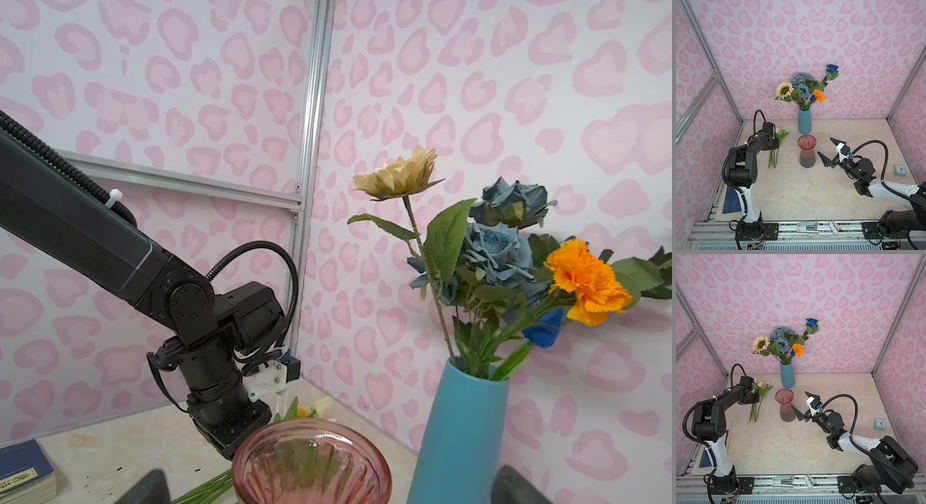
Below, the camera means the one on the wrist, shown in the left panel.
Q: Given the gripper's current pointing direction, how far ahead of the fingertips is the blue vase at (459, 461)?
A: roughly 20.5 cm
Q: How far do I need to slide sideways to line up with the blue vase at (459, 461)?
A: right 15.3 cm
